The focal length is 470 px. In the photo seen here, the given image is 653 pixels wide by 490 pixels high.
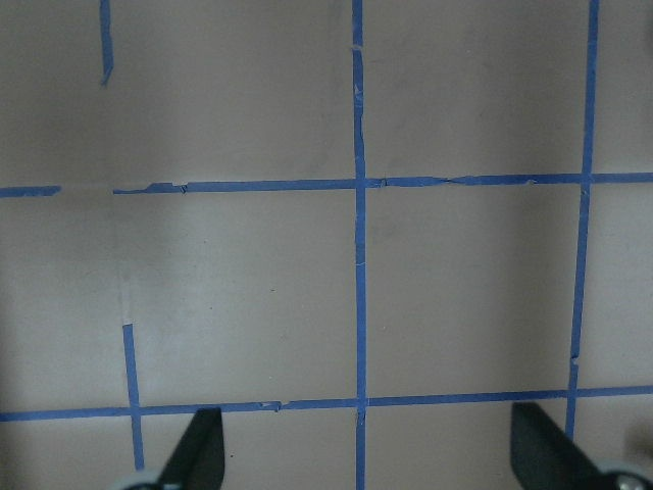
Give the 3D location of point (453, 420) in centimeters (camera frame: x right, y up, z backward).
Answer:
(14.0, -19.7, -53.3)

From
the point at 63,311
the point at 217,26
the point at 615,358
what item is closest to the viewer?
the point at 217,26

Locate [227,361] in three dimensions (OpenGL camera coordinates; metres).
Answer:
(-0.109, -0.126, -0.512)

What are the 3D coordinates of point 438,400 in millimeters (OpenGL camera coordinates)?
(122, -173, -529)

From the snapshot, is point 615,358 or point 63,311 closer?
point 63,311

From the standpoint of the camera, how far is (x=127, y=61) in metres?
0.460

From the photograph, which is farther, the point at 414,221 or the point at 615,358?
the point at 615,358

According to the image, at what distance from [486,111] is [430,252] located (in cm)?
15.4

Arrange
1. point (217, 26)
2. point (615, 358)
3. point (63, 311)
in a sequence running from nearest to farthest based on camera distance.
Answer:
point (217, 26) < point (63, 311) < point (615, 358)

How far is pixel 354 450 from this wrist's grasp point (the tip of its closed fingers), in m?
0.412

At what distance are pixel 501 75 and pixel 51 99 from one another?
446 mm

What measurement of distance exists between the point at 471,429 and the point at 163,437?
344mm

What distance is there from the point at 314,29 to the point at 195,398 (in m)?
0.404

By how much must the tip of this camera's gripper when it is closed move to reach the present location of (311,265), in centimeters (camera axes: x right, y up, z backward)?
(-3.0, 3.6, -33.9)

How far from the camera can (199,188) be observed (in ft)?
1.581

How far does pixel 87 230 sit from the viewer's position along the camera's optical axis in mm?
484

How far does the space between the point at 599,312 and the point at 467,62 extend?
0.305 meters

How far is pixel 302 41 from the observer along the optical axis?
1.522ft

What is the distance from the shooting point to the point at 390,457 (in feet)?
1.762

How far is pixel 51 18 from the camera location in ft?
1.481

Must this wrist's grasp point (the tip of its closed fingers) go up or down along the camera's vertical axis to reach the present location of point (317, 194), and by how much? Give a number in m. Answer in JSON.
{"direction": "up", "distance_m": 0.110}

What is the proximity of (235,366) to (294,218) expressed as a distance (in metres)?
0.173

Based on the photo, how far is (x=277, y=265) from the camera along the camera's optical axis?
1.633ft

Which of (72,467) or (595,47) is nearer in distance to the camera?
(595,47)

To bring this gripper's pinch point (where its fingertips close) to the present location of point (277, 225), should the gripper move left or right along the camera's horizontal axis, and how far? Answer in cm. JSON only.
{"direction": "left", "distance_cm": 6.5}

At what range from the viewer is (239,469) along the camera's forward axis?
0.532 metres

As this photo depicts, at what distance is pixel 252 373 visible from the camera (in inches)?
20.27
